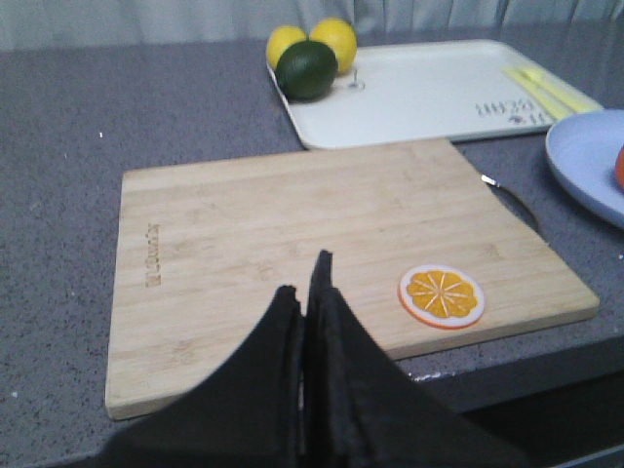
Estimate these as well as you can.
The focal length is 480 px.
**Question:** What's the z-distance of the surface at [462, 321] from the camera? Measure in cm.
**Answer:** Approximately 31 centimeters.

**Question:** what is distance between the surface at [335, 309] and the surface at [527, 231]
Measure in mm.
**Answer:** Best guess: 340 millimeters.

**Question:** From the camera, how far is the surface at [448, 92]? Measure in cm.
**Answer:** 65 centimeters, roughly.

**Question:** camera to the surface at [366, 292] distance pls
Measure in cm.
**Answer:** Its depth is about 34 centimeters.

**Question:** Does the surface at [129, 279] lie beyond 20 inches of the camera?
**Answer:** No

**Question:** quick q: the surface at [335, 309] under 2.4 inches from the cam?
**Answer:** No

